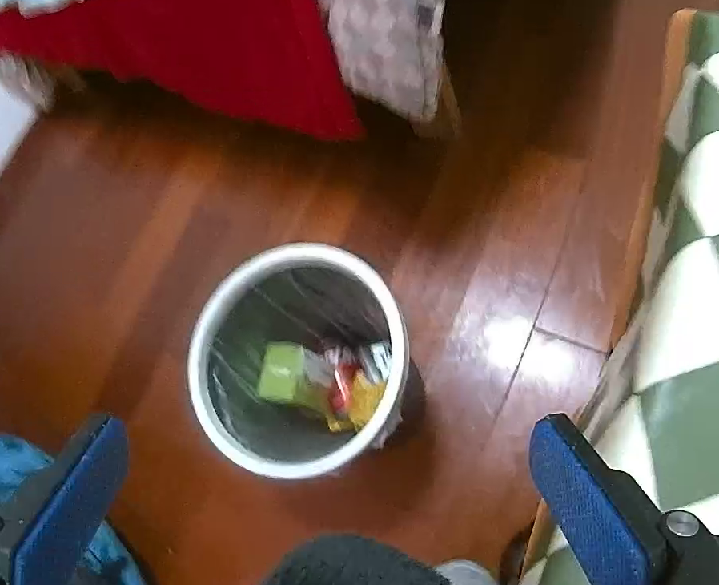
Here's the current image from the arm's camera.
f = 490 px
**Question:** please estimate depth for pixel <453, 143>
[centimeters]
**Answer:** 82.4

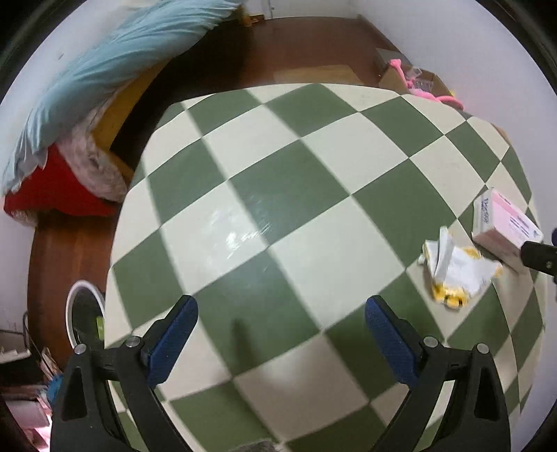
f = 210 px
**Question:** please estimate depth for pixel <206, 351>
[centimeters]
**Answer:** 13.9

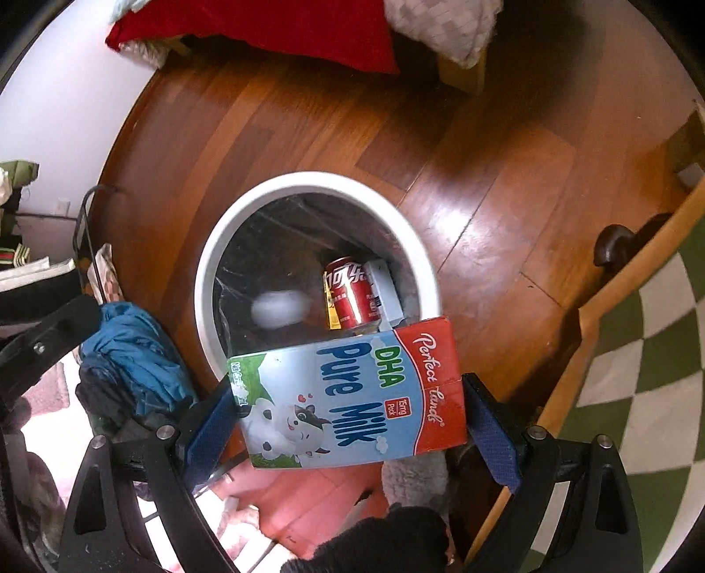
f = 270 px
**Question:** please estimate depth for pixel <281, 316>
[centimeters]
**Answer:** 35.4

